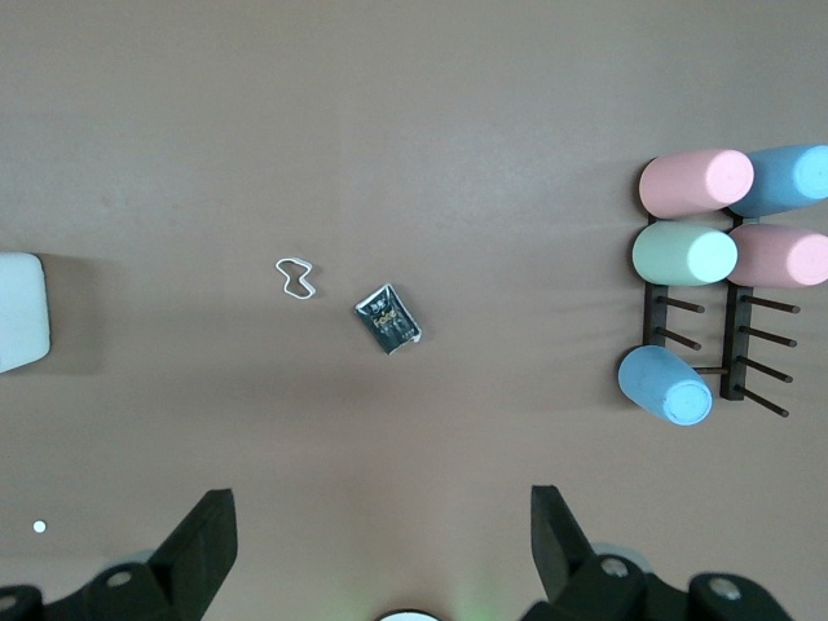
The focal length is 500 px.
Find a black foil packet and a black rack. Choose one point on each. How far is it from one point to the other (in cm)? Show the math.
Black foil packet: pixel (390, 318), depth ≈ 63.4 cm
Black rack: pixel (736, 343), depth ≈ 64.4 cm
Difference in the image plane ≈ 45.0 cm
Depth difference = 64.4 − 63.4 = 1.0 cm
Distance = √(difference in the image plane² + depth difference²) = √(45.0² + 1.0²) = 45.0 cm
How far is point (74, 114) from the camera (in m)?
0.613
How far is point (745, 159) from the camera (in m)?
0.504
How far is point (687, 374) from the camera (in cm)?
55.0
